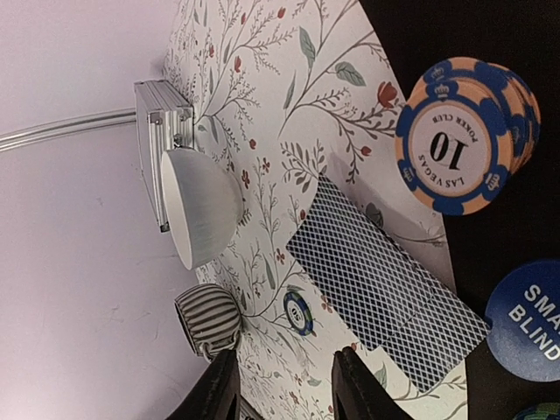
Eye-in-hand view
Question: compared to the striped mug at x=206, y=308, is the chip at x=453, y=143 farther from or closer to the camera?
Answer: closer

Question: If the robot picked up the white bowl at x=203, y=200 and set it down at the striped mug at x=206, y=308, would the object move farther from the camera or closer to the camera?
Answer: farther

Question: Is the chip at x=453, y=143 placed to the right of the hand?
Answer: yes

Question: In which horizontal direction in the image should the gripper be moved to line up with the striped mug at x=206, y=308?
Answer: left

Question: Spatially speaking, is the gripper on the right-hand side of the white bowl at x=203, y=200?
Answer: yes

